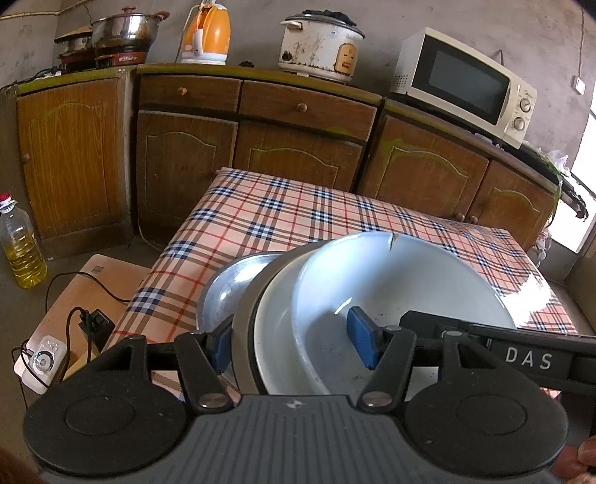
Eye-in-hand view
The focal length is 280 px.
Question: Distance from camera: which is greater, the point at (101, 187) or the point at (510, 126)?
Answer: the point at (101, 187)

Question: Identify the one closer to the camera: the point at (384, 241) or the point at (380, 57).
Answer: the point at (384, 241)

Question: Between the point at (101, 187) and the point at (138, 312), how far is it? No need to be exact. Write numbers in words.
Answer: seven hundred eighty millimetres

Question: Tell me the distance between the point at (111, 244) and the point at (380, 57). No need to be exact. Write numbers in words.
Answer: one thousand three hundred twenty-nine millimetres

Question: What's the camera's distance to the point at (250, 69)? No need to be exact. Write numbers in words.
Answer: six hundred twenty-nine millimetres

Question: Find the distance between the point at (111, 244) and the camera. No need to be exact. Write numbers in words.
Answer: nine hundred thirteen millimetres

